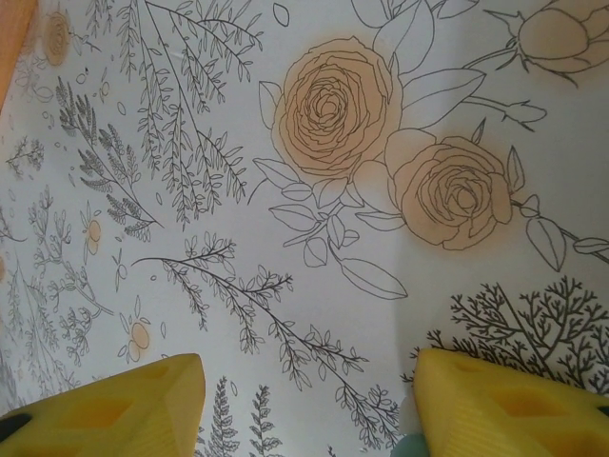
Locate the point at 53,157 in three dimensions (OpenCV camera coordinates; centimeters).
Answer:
(-14.0, -3.9, 20.2)

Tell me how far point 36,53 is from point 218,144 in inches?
6.17

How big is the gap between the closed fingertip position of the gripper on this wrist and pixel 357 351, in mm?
18

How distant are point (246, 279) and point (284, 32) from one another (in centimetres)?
8.0

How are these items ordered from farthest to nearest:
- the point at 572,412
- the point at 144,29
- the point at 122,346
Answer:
1. the point at 122,346
2. the point at 144,29
3. the point at 572,412

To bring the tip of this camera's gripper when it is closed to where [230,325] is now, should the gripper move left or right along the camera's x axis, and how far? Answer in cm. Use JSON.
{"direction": "left", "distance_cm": 2.9}

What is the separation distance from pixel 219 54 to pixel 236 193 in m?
0.049

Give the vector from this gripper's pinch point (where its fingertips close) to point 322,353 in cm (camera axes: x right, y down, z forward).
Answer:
(0.3, 0.3, 2.0)

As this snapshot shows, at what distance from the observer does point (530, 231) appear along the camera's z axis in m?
0.081

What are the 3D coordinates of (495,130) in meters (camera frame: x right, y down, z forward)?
(0.043, -0.022, 0.084)

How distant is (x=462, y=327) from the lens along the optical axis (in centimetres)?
9.0

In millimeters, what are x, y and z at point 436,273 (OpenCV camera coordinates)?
(32, 11, 93)

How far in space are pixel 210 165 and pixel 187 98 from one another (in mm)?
28

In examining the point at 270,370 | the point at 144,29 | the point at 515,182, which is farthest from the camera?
the point at 144,29

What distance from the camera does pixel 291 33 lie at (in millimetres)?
112

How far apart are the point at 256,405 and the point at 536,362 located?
0.293ft

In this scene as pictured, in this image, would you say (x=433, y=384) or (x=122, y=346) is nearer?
(x=433, y=384)

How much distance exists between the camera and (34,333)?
230 mm

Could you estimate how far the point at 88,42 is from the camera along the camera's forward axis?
0.577 feet

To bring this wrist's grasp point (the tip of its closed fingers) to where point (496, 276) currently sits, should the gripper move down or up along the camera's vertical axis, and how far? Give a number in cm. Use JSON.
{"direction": "up", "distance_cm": 2.4}

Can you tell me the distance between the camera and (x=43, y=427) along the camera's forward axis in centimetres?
6.0

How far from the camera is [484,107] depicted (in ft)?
0.277

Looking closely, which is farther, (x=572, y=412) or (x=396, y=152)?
(x=396, y=152)

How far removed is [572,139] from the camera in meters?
0.076

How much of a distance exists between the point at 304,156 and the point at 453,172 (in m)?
0.044

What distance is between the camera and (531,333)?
8.2cm

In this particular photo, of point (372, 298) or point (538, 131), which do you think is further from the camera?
point (372, 298)
